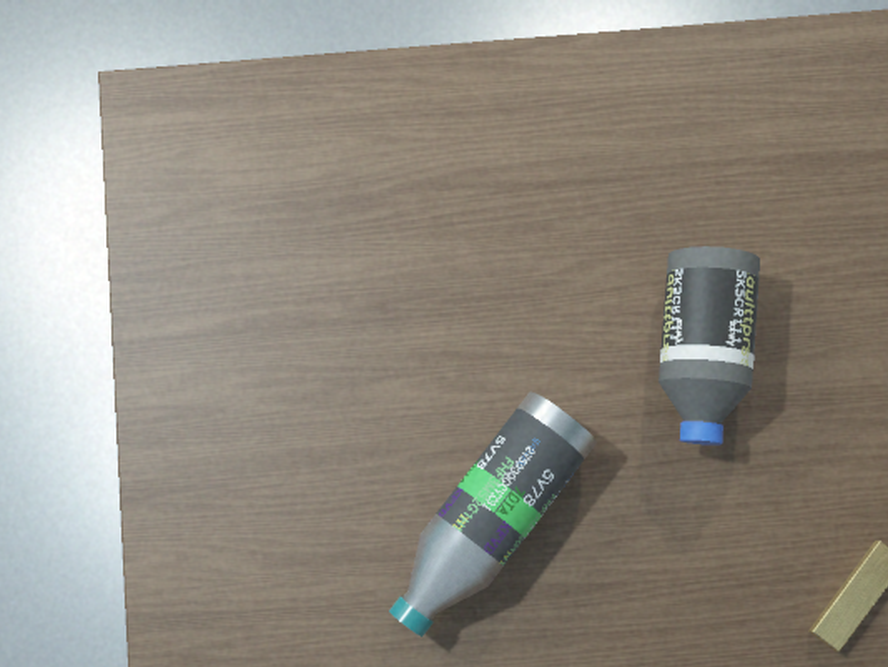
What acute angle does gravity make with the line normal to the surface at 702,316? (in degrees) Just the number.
19

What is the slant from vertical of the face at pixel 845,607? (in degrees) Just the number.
89

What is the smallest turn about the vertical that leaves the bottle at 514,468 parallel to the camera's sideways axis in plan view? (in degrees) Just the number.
52

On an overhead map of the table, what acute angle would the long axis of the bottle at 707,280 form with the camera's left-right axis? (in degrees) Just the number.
84

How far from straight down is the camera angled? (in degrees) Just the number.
10

